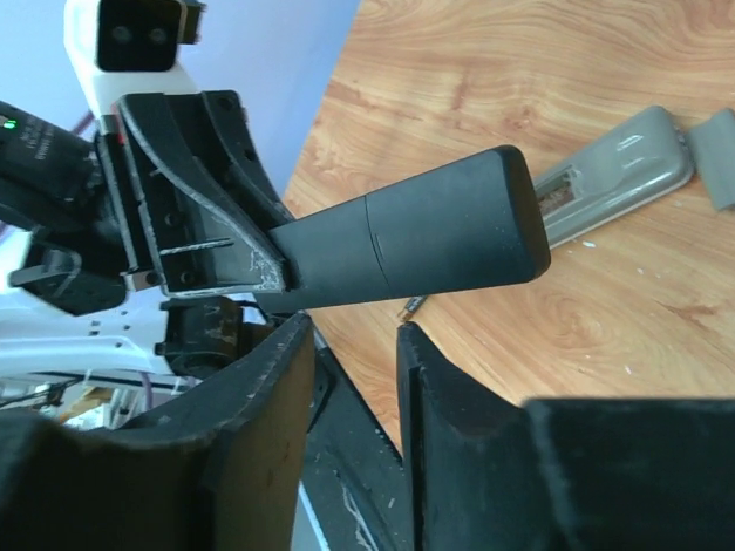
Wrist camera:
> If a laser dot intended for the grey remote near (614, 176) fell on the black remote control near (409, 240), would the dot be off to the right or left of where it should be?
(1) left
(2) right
1
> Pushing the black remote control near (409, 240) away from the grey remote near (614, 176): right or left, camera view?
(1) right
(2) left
2
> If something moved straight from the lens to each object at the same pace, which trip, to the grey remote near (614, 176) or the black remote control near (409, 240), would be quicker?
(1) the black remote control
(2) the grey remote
1
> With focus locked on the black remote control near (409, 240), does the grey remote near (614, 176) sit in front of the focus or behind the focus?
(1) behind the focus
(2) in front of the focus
1
